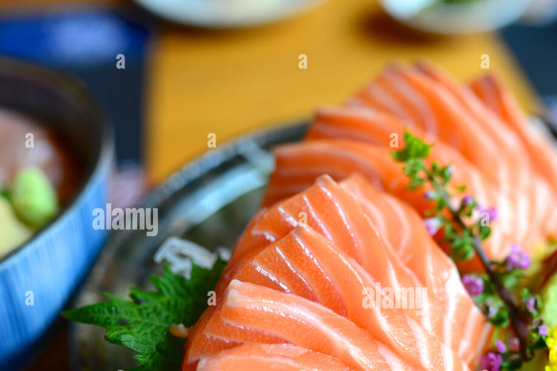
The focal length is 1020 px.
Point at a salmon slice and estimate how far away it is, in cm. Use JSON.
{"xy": [312, 334], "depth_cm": 22.7}
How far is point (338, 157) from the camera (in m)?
0.27
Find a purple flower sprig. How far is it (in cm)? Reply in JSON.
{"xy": [468, 243], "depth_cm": 25.3}
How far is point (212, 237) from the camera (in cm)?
30.3
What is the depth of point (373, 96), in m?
0.30
